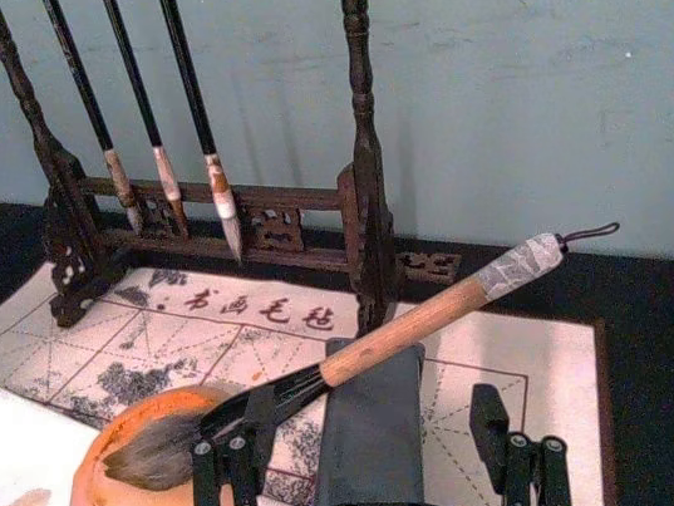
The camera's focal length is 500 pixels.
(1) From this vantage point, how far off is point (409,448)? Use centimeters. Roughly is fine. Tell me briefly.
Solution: The distance from the camera to point (409,448) is 21 cm.
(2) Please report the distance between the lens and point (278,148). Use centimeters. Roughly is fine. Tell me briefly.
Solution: The camera is separated from point (278,148) by 46 cm.
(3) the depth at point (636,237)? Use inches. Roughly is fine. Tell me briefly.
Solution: From the viewpoint of this photo, point (636,237) is 15 in away.
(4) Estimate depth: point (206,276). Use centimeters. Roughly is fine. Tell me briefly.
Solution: From the viewpoint of this photo, point (206,276) is 44 cm away.
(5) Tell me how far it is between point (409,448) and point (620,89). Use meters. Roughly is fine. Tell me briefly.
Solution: The direct distance between point (409,448) and point (620,89) works out to 0.28 m.
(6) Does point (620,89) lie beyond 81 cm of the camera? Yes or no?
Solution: no
